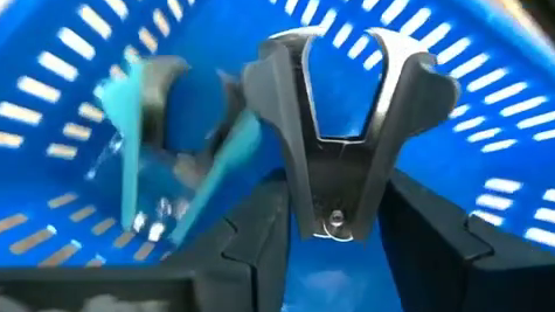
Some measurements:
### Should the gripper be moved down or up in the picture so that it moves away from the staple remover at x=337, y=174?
down

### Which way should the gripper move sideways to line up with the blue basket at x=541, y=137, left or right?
right

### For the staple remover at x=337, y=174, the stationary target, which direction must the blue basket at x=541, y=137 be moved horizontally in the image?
left

